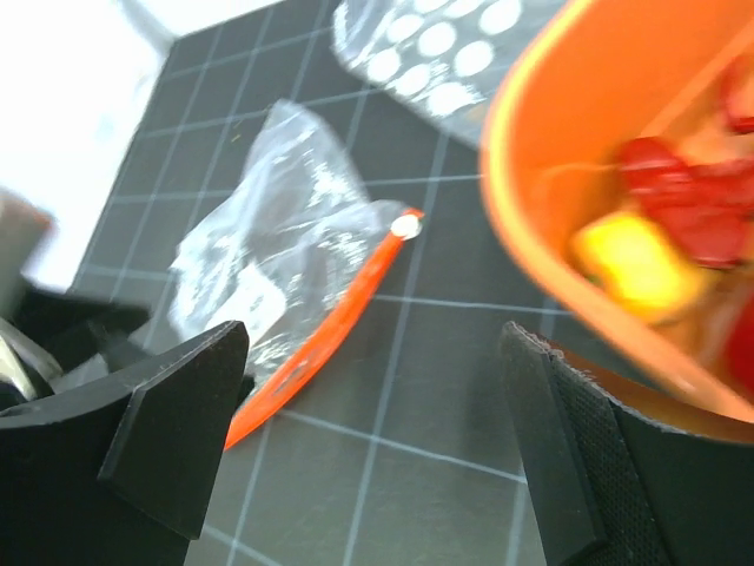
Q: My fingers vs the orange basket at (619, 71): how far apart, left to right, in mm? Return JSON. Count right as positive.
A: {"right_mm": 111}
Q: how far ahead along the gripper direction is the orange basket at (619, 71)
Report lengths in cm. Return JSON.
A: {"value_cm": 12.5}
